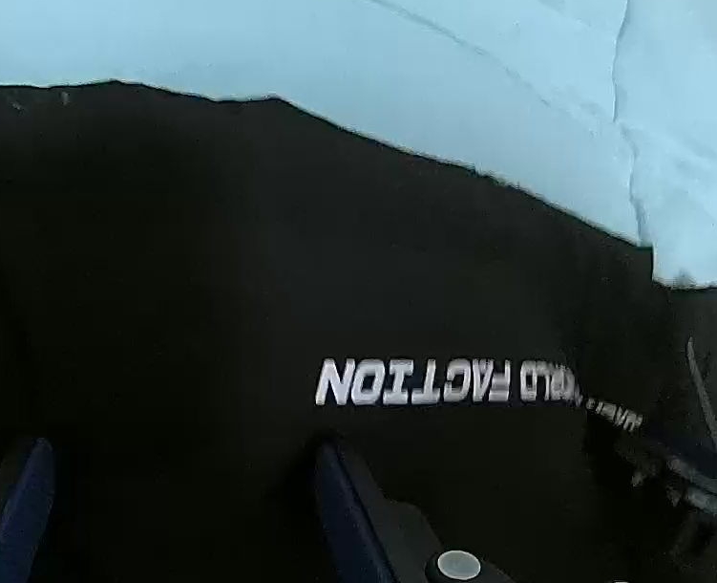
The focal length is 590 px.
[request] camera to the black garment at (x=153, y=265) distance pls
[mm] A rough figure will do. Reply in plain English.
[reply] From the viewpoint of this photo, the black garment at (x=153, y=265) is 119 mm away.
[request] camera to the spot at (x=603, y=118) distance pls
[mm] A rough figure will do. Reply in plain English.
[reply] From the viewpoint of this photo, the spot at (x=603, y=118) is 340 mm away.
[request] camera to the spot at (x=435, y=276) distance pls
[mm] A rough figure will do. Reply in plain English.
[reply] From the viewpoint of this photo, the spot at (x=435, y=276) is 158 mm away.
[request] camera to the spot at (x=184, y=447) distance pls
[mm] A rough figure will do. Reply in plain English.
[reply] From the viewpoint of this photo, the spot at (x=184, y=447) is 119 mm away.
[request] camera to the spot at (x=146, y=64) distance pls
[mm] A rough figure will do. Reply in plain English.
[reply] From the viewpoint of this photo, the spot at (x=146, y=64) is 173 mm away.
